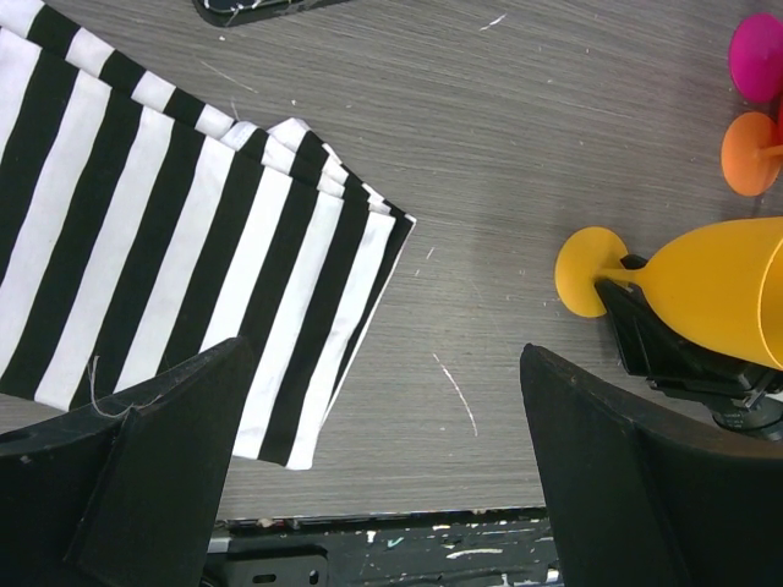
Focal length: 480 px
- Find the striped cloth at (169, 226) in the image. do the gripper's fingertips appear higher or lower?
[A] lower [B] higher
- A
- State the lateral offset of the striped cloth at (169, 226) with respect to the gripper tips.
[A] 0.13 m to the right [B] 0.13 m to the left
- B
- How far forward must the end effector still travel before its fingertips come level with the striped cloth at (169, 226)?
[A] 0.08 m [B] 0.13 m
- B
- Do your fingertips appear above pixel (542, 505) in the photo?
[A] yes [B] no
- A
